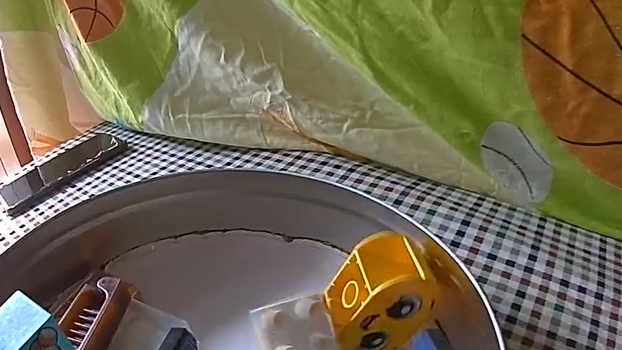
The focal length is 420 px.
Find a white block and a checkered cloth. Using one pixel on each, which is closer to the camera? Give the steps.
White block: pixel (296, 337), depth ≈ 18.2 cm
Checkered cloth: pixel (617, 334), depth ≈ 20.3 cm
Comparison: 18.2 < 20.3
Closer to the camera: white block
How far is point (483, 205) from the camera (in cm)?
32.1
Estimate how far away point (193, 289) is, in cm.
25.2
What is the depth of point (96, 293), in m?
0.198
